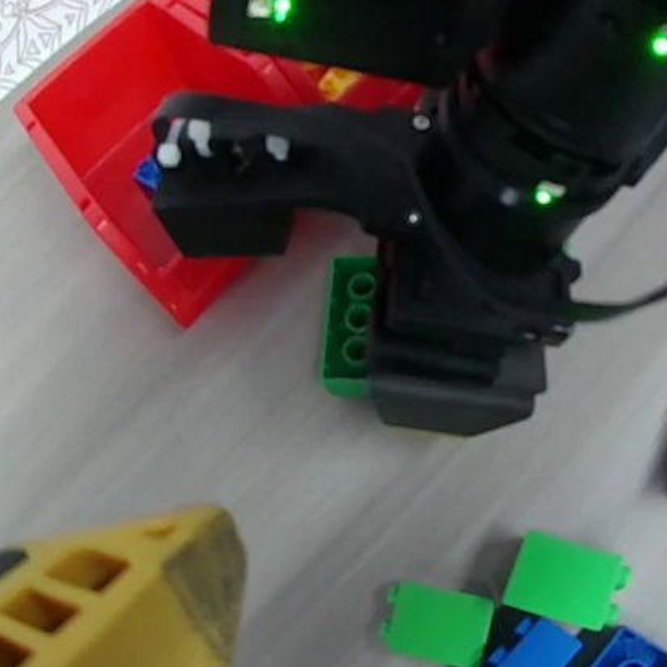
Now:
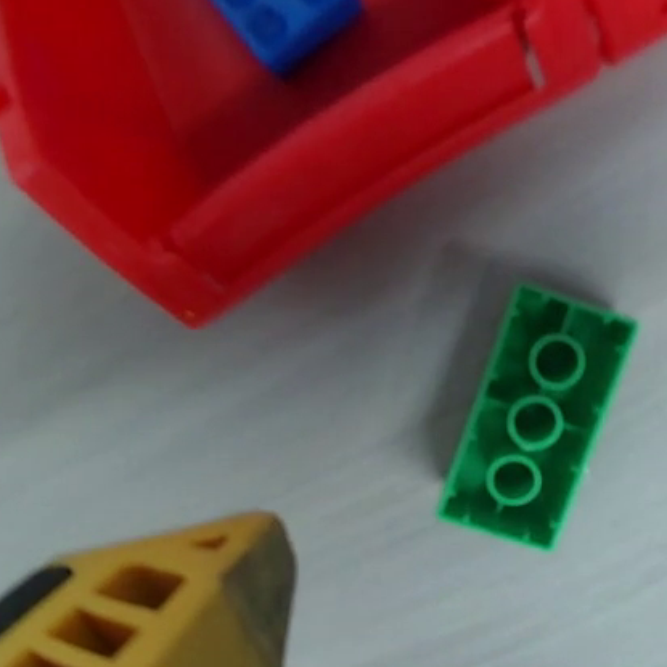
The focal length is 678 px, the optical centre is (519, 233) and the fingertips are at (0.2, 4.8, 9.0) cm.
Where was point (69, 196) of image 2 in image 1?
[119, 237]
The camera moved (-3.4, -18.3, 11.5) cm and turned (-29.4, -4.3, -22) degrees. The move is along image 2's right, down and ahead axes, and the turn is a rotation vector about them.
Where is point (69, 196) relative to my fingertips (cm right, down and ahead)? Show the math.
Match in image 1: (119, 237)
Lens distortion: too large to triangulate
Depth ≈ 11.4 cm
Right of the camera ≈ -9.2 cm
Down from the camera ≈ -0.7 cm
Offset = (right, down, depth) - fingertips = (-9.2, -0.7, 11.4) - (0.2, 4.8, 9.0) = (-9.4, -5.5, 2.4) cm
Would closing now pinch that exact spot? no
